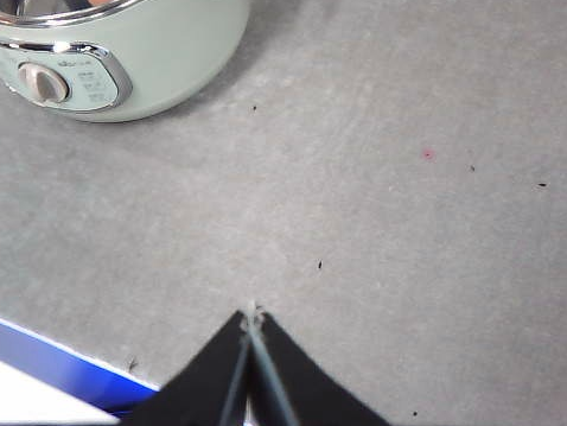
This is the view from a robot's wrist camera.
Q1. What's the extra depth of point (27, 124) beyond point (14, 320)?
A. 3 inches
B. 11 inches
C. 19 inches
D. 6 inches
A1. A.

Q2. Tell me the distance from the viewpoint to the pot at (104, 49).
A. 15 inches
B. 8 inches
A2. A.

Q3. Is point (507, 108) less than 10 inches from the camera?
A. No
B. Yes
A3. A.

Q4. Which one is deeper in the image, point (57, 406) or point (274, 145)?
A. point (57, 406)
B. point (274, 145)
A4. B.

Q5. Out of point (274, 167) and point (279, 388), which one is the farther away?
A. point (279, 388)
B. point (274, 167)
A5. B.

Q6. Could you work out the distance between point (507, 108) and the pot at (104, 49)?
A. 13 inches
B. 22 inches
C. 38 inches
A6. A.

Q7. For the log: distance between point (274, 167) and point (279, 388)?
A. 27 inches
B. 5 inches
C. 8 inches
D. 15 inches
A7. D.

